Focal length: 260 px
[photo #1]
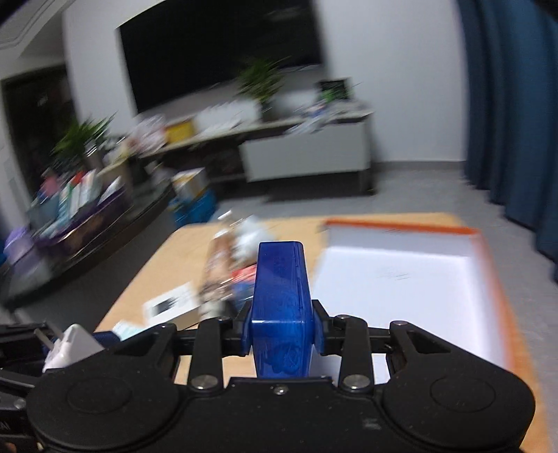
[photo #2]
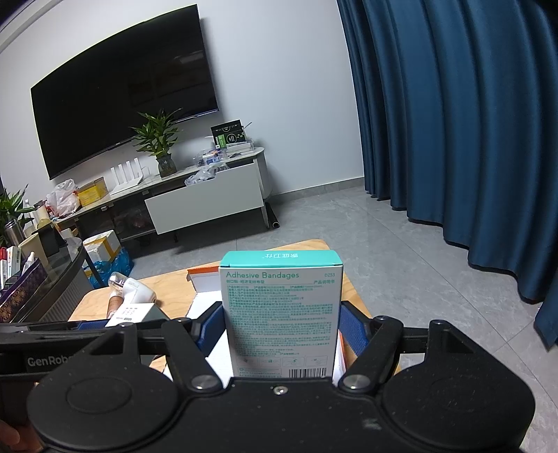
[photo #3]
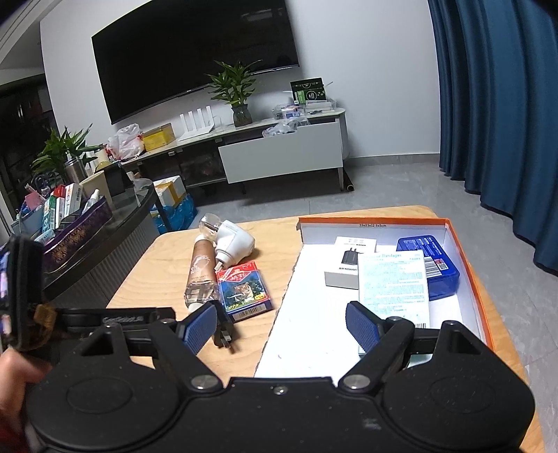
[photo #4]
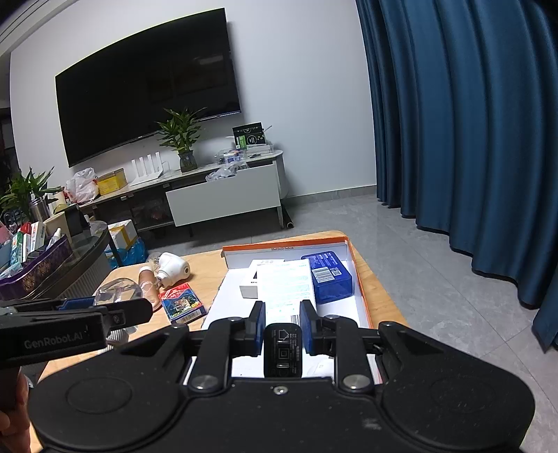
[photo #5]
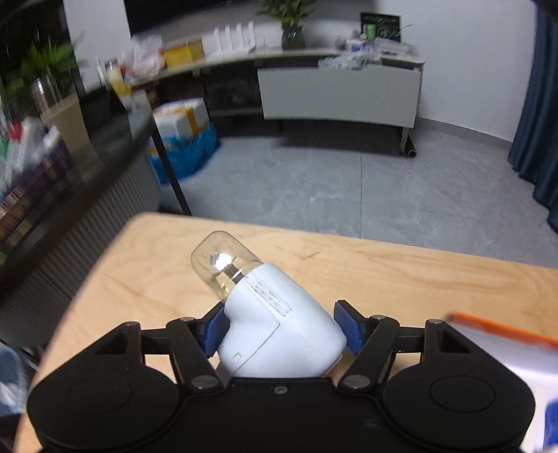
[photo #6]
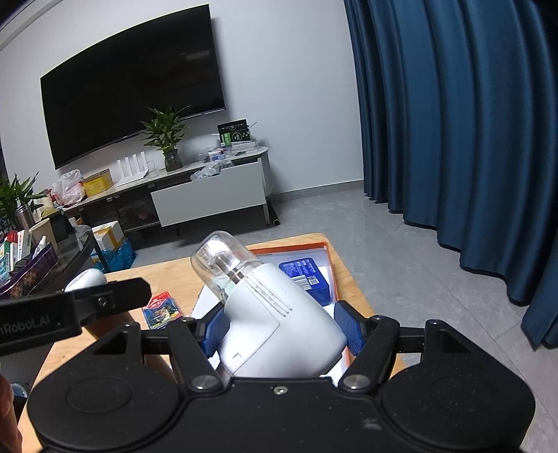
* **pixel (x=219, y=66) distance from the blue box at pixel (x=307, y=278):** 1644 mm
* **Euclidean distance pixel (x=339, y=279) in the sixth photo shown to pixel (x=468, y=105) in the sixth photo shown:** 918 mm
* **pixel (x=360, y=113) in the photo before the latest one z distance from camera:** 874 mm
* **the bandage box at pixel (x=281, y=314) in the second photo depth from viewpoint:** 132 mm
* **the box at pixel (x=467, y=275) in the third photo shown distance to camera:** 237 mm
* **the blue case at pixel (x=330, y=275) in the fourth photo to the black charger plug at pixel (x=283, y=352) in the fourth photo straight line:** 269 mm
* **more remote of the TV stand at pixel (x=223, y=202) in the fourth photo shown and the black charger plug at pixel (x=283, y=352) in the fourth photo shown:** the TV stand
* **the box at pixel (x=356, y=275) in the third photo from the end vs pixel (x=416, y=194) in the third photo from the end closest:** the box at pixel (x=356, y=275) in the third photo from the end
